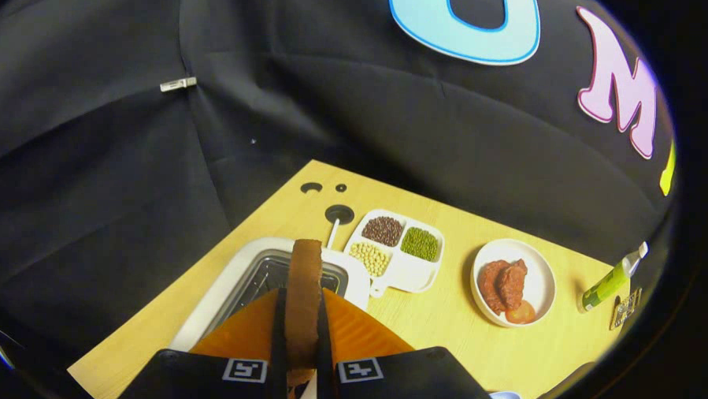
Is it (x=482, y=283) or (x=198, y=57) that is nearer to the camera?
(x=482, y=283)

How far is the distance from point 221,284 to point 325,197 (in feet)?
1.16

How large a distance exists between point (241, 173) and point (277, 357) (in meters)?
0.76

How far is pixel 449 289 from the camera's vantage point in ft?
1.23

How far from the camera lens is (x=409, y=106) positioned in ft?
1.55

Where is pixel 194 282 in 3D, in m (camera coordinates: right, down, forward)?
(-0.228, 0.146, 0.309)

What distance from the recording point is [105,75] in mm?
263

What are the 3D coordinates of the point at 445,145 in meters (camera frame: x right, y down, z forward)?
(0.192, -0.123, 0.500)

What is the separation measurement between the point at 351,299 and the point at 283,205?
340mm

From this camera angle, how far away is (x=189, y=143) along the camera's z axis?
1.862 feet

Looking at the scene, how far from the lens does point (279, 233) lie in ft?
1.39

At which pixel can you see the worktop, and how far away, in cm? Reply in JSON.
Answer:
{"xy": [448, 322], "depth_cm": 32.5}

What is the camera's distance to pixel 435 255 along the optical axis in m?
0.41

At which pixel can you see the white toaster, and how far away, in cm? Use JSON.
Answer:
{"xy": [235, 276], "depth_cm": 18.5}

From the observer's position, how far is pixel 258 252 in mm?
209

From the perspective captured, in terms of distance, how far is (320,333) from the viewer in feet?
0.32

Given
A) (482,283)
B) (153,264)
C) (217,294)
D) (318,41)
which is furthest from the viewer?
(153,264)

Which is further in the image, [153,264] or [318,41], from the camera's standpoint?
[153,264]

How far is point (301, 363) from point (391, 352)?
0.04 m
